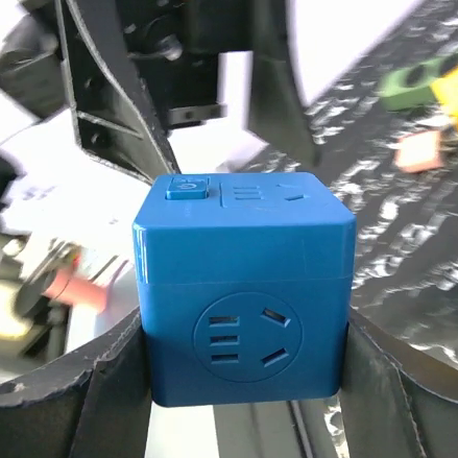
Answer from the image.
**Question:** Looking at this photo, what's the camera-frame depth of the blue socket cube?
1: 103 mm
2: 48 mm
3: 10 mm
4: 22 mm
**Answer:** 1

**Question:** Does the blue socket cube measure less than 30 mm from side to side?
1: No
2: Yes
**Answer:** 1

